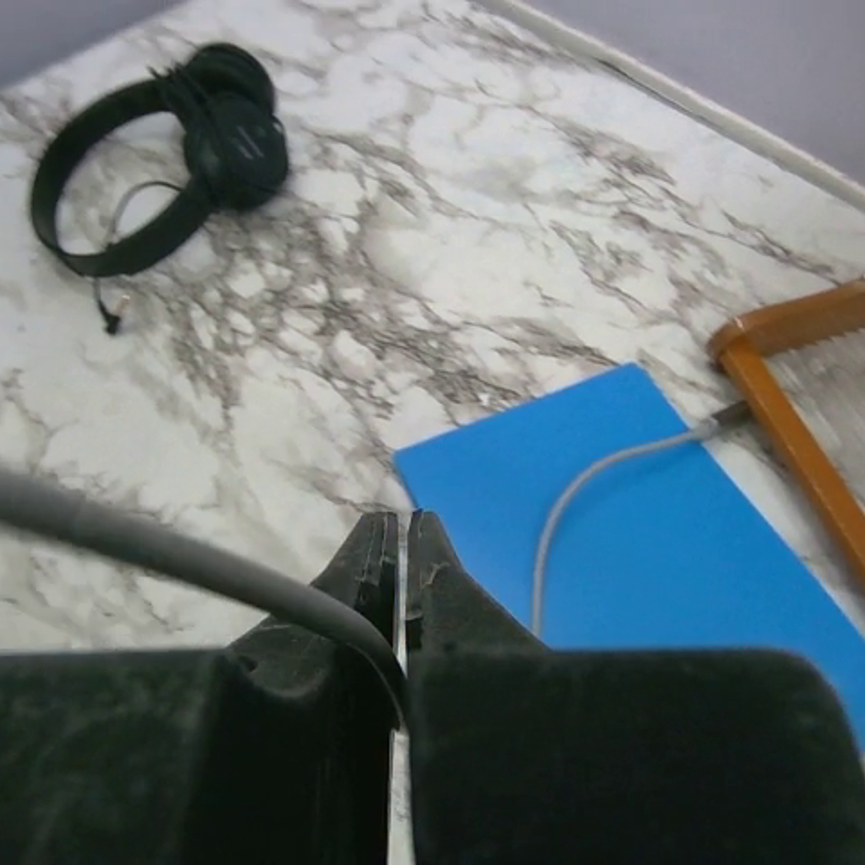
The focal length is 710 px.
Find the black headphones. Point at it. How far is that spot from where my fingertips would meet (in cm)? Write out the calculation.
Where the fingertips would meet: at (410, 530), depth ≈ 14.9 cm
Black headphones: at (218, 94), depth ≈ 45.3 cm
Ahead = object depth − fingertip depth = 45.3 − 14.9 = 30.4 cm
Right of the fingertips ≈ -13.6 cm
Down from the fingertips ≈ -24.1 cm
Total distance = √(ahead² + right² + down²) = √(30.4² + (-13.6)² + (-24.1)²) = 41.1 cm
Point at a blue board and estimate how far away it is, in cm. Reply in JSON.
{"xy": [667, 559], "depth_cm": 35.2}
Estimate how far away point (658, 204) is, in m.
0.496
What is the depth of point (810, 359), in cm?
42.9
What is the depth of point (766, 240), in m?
0.480
